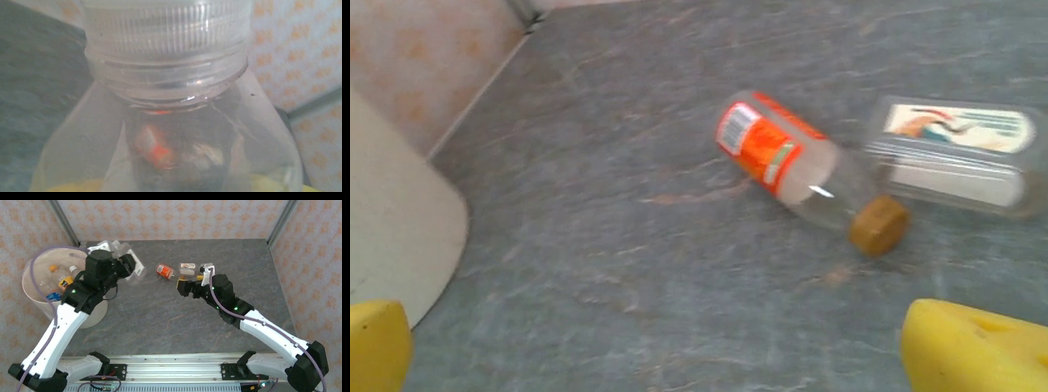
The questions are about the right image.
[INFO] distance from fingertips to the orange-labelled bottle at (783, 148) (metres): 0.28
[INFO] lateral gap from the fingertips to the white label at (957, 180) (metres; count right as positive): 0.19
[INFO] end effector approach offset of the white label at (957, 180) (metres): 0.20
